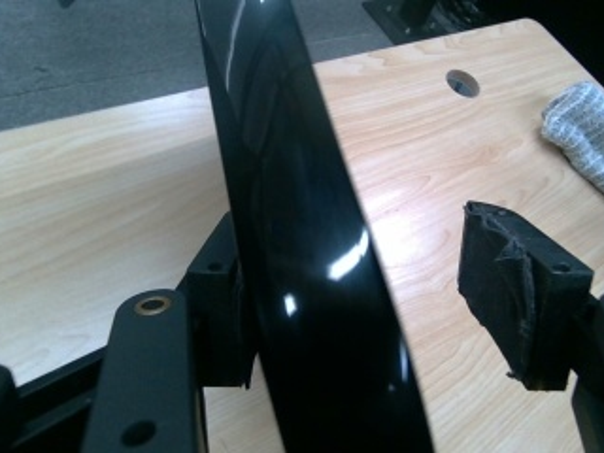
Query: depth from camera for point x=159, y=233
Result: Point x=159, y=233 has a depth from the camera of 343mm.
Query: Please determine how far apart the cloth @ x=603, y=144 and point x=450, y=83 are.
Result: Straight-line distance, the cloth @ x=603, y=144 to point x=450, y=83: 200mm.
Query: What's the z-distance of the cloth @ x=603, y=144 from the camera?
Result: From where the picture was taken, the cloth @ x=603, y=144 is about 477mm away.
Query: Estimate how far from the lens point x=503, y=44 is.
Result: Point x=503, y=44 has a depth from the camera of 591mm.
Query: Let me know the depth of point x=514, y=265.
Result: The depth of point x=514, y=265 is 78mm.
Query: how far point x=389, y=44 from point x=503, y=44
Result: Between point x=389, y=44 and point x=503, y=44, the distance is 1045mm.
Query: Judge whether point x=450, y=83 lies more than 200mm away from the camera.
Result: yep
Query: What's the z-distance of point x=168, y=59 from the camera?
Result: The distance from the camera to point x=168, y=59 comes out to 1289mm.
